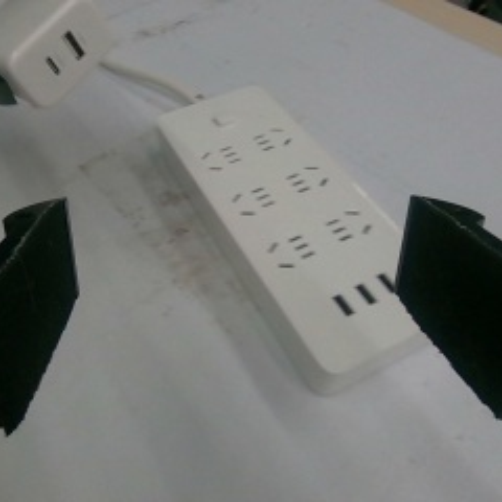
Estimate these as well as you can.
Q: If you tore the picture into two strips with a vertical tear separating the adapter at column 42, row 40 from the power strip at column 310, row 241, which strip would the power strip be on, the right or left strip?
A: right
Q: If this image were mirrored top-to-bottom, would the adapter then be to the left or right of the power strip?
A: left
